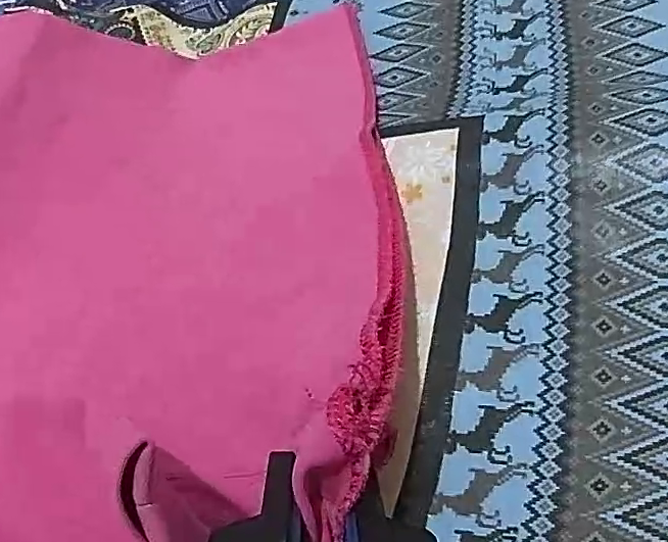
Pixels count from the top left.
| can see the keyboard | N |
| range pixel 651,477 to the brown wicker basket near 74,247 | not visible |
| camera range to the bed cover near 587,259 | 15.7 cm |
| depth margin pixel 102,140 over pixel 260,243 | 3.8 cm |
| pixel 222,311 depth | 16.4 cm |
